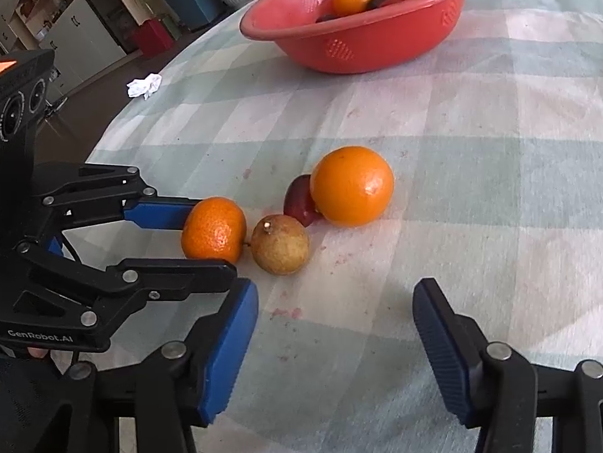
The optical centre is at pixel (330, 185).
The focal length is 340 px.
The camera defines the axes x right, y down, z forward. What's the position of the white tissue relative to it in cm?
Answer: (-23.4, -14.4, 36.9)
